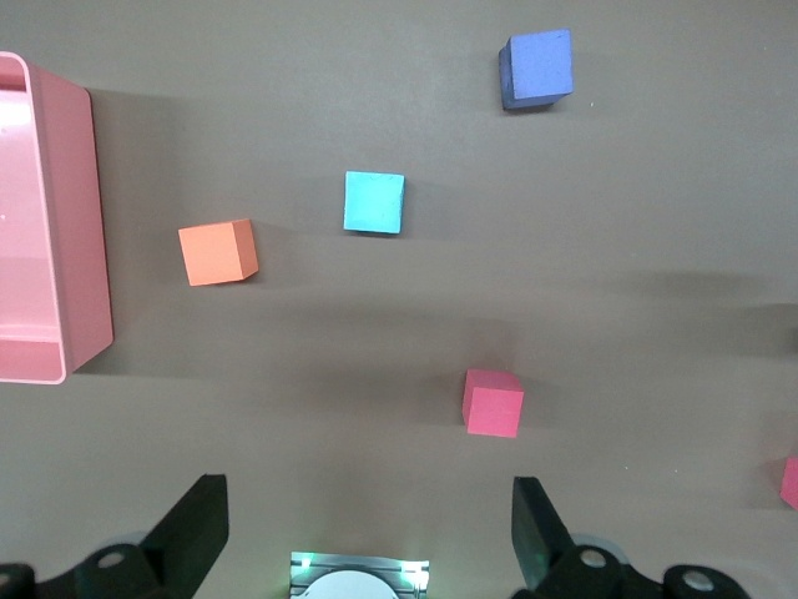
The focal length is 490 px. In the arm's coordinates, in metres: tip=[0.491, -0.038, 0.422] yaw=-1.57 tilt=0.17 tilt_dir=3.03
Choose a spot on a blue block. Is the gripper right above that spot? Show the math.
Blue block: at (536, 71)
Spot straight below the gripper: (400, 264)
Offset right in the picture ~ 0.140 m
Offset up in the picture ~ 0.199 m
Picture right, in the arm's axes = (cos(yaw), sin(yaw)) = (cos(-1.57), sin(-1.57)) = (0.001, -1.000)
Picture up, in the arm's axes = (-sin(yaw), cos(yaw)) = (1.000, 0.001)
Move = offset right * picture right + offset up * picture up = 0.140 * (0.001, -1.000) + 0.199 * (1.000, 0.001) = (0.199, -0.140) m
Goal = tip + move = (0.491, -0.038) + (0.199, -0.140) = (0.690, -0.178) m
Length of the move = sqrt(0.199**2 + (-0.140)**2) = 0.243 m
Lined up (within 0.02 m)? 0.243 >= 0.02, so no
